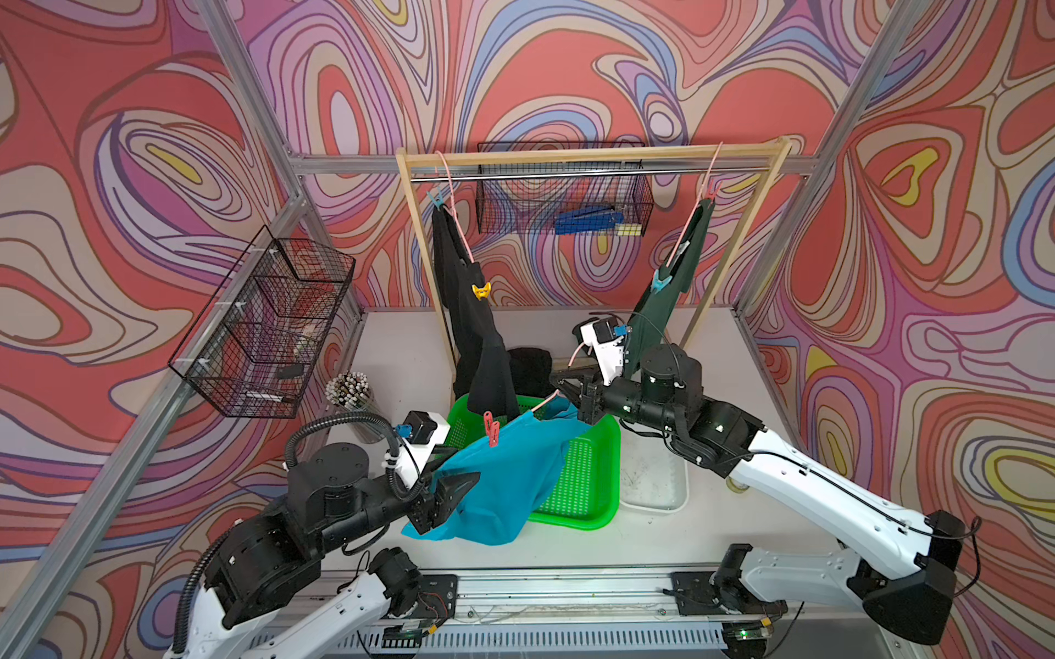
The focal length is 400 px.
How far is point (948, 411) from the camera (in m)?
0.65
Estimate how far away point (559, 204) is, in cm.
101.9
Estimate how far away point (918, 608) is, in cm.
39.5
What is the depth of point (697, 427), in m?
0.51
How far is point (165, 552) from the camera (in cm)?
61.2
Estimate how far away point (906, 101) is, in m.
0.72
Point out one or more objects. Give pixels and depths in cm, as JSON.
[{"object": "metal rail base", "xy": [531, 614], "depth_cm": 74.3}, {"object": "wooden clothes rack frame", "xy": [406, 158], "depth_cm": 60.6}, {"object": "black t-shirt", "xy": [487, 376], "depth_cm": 68.1}, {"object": "pine cone", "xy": [334, 389], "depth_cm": 82.3}]
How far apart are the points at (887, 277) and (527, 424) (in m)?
0.73
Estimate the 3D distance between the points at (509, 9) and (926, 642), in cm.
106.6
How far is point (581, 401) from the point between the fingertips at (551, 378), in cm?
7.0
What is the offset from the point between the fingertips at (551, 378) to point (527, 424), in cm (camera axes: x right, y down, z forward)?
-3.8, 7.2, -1.2
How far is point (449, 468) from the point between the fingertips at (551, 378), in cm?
20.8
